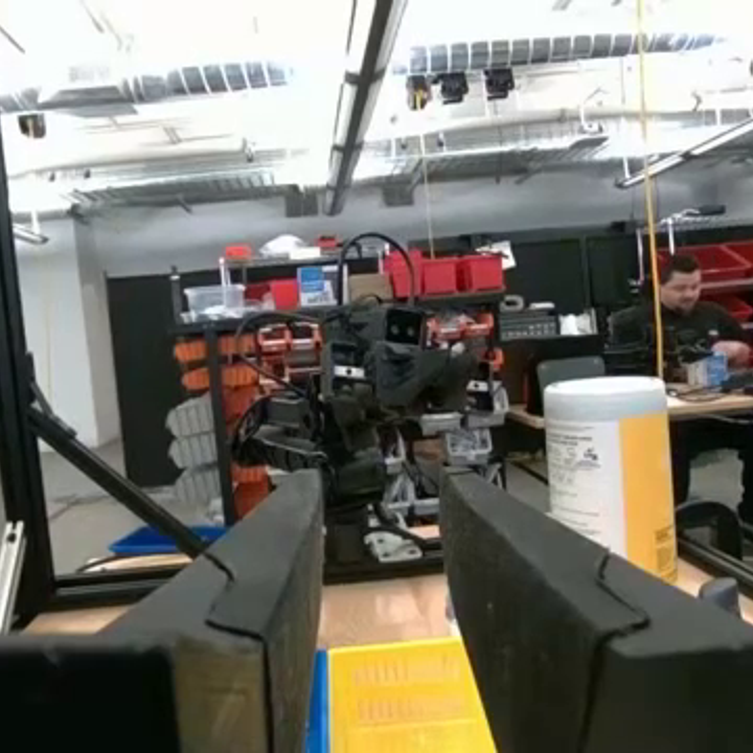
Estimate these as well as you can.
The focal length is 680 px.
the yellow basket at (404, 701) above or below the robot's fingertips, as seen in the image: below
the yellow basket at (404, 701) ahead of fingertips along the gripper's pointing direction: 26.9 cm
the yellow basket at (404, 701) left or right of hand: right
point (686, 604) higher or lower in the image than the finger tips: lower
